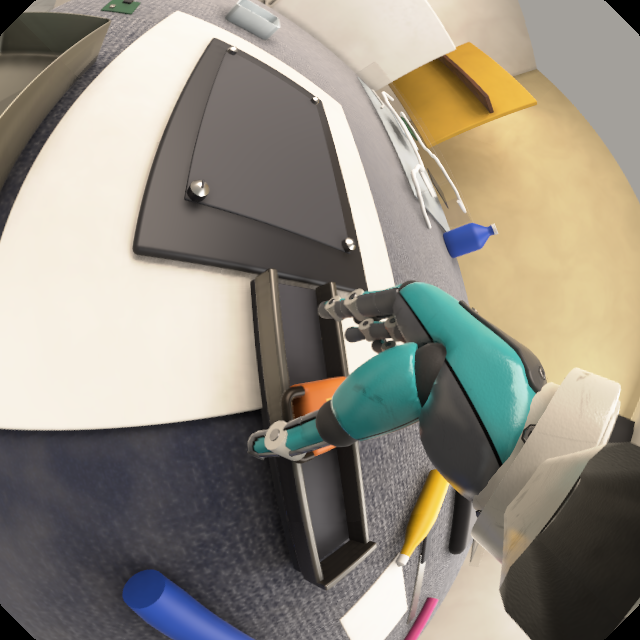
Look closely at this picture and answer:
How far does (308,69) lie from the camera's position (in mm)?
461

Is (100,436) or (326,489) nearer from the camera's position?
(100,436)

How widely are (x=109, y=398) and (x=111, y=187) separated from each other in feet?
0.461

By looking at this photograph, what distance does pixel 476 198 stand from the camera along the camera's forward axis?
5.586 feet

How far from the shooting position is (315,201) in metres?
0.271

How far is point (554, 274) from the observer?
4.243 ft

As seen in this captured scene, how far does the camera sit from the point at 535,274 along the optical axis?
4.598ft

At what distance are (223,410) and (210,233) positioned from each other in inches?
4.95

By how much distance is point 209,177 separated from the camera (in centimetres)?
17.3

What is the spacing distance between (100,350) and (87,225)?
3.18 inches

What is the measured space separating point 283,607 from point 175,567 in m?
0.127

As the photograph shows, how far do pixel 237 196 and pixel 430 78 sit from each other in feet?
7.009

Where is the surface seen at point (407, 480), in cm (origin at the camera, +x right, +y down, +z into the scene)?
(13.4, 24.5, 32.6)

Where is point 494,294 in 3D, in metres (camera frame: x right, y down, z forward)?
(1.316, -0.192, 1.633)

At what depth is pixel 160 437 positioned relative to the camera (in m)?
0.129

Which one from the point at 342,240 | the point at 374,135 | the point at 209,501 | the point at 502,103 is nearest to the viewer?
the point at 209,501

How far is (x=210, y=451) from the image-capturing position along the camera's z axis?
15.1 centimetres

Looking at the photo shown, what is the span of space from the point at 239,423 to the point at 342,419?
139mm

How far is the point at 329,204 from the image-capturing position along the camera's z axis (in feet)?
0.957

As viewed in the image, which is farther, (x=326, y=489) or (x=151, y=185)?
(x=326, y=489)

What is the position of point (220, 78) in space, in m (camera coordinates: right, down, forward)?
(-0.122, -0.296, 0.200)

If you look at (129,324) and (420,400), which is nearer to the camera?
(420,400)

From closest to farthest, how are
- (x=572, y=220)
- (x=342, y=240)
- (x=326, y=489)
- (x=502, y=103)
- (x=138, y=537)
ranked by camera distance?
(x=138, y=537) → (x=326, y=489) → (x=342, y=240) → (x=502, y=103) → (x=572, y=220)
